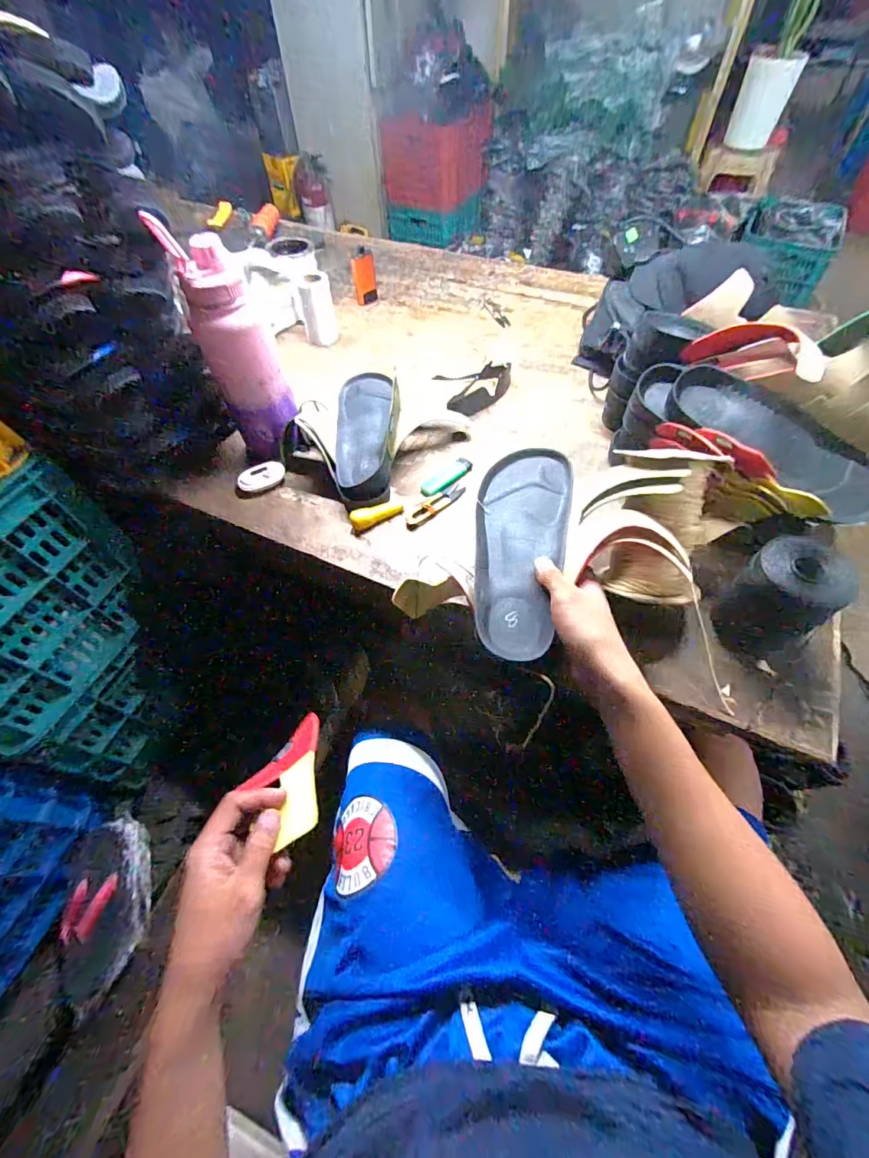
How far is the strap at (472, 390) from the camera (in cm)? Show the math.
Endpoints: (438, 381), (509, 363)
Actual size ≈ 11.7 cm
Apparent size = √((509 - 438)² + (381 - 363)²) = 73 px
Focal length ≈ 450 px
Depth = focal length · actual size / apparent size = 450 · 11.7 / 73 = 72.1 cm
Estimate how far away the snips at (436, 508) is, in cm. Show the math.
Endpoints: (406, 527), (464, 486)
Actual size ≈ 9.5 cm
Apparent size = √((464 - 406)² + (527 - 486)²) = 71 px
Depth = focal length · actual size / apparent size = 450 · 9.5 / 71 = 60.2 cm
